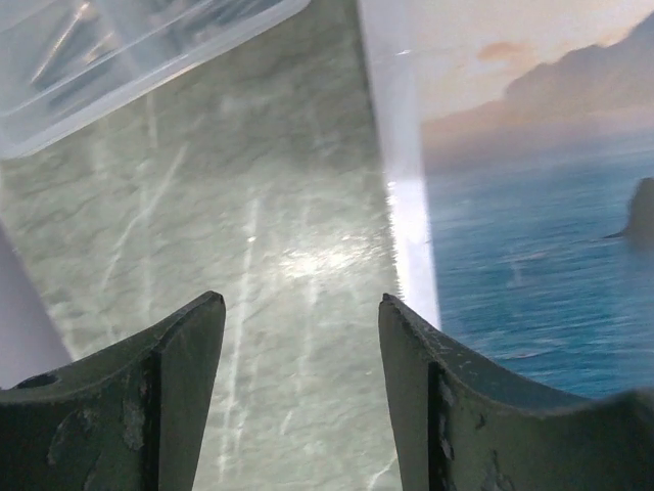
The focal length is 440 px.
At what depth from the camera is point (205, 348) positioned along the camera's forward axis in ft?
0.406

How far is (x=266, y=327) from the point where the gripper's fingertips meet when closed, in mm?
94

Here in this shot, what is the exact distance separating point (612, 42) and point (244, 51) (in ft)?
0.482

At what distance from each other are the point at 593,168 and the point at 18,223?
273 mm

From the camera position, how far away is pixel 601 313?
22.1 centimetres

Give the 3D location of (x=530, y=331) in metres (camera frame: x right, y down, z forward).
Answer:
(0.105, 0.044, 0.228)

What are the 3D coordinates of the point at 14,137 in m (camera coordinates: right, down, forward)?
(-0.145, -0.050, 0.200)

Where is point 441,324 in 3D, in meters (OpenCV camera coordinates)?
(0.059, 0.041, 0.228)

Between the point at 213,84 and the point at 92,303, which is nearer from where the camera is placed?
the point at 213,84

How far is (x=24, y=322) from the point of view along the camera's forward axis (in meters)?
0.239

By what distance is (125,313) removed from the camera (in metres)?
0.236

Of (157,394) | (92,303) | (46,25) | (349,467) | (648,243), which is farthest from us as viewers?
(349,467)

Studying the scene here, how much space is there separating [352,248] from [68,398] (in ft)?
0.536

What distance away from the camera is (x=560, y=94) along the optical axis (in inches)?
7.21

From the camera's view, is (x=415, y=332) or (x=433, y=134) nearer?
(x=415, y=332)

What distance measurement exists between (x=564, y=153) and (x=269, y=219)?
13.5 cm

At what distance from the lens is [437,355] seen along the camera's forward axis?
0.298 ft

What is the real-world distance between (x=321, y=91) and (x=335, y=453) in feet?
0.696

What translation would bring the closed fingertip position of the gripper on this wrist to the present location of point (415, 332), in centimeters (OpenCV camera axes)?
(3.0, 0.2, -4.4)

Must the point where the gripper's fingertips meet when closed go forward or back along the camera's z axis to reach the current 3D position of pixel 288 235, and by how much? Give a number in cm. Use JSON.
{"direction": "forward", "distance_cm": 6.6}

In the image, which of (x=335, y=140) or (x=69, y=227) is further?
(x=69, y=227)

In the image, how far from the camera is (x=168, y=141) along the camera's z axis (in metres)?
0.198

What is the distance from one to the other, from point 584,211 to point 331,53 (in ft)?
0.435

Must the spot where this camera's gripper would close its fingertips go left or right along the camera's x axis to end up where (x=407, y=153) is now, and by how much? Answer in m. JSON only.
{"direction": "right", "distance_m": 0.045}

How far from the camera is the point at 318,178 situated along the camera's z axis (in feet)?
0.665

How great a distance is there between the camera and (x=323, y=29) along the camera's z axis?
178 mm

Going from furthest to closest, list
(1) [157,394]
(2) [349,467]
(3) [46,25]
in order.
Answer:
1. (2) [349,467]
2. (3) [46,25]
3. (1) [157,394]
